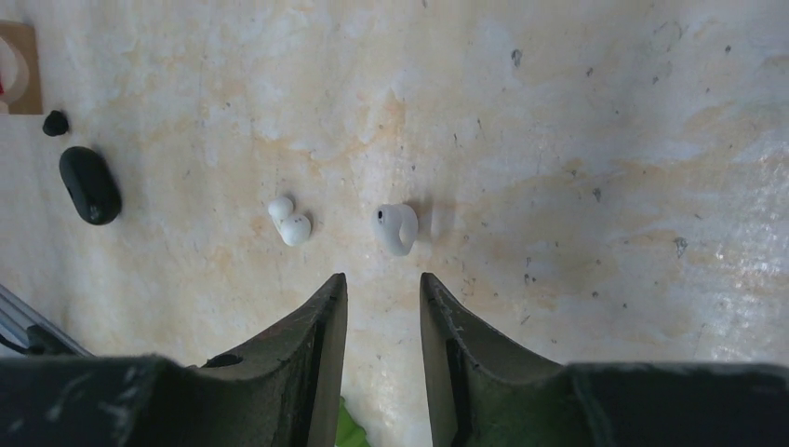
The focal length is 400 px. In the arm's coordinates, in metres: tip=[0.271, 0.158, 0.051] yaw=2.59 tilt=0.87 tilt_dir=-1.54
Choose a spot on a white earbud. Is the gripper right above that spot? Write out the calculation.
White earbud: pixel (395, 223)
Going straight down, the gripper lands at: (431, 259)
Error right in the picture ≈ -0.010 m
Error up in the picture ≈ 0.018 m
Picture right, in the arm's axes = (cos(yaw), sin(yaw)) = (cos(2.59), sin(2.59)) = (-0.852, 0.524)
Picture up, in the arm's axes = (-sin(yaw), cos(yaw)) = (-0.524, -0.852)
Move = error right × picture right + error up × picture up = -0.010 × (-0.852, 0.524) + 0.018 × (-0.524, -0.852) = (-0.001, -0.021) m
Goal = tip + move = (0.271, 0.158) + (-0.001, -0.021) = (0.270, 0.137) m
Length of the move = √((-0.001)² + (-0.021)²) = 0.021 m
Lined up (within 0.02 m)? 0.021 ≥ 0.02, so no
